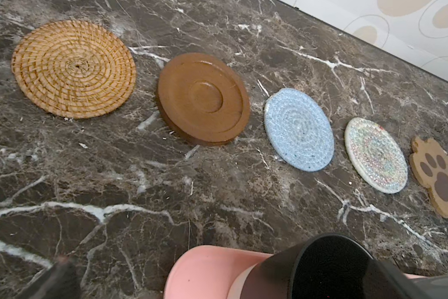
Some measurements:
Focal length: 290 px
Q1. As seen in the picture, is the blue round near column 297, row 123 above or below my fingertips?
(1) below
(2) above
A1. 2

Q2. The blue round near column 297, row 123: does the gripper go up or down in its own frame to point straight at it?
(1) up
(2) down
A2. 2

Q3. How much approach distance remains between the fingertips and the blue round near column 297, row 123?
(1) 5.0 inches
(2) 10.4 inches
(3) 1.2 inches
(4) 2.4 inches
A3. 2

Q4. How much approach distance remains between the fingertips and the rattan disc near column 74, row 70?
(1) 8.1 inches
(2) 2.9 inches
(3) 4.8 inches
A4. 1

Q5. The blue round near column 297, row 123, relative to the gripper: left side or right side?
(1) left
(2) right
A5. 2

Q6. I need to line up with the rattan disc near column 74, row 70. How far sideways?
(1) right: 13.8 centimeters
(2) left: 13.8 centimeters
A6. 2

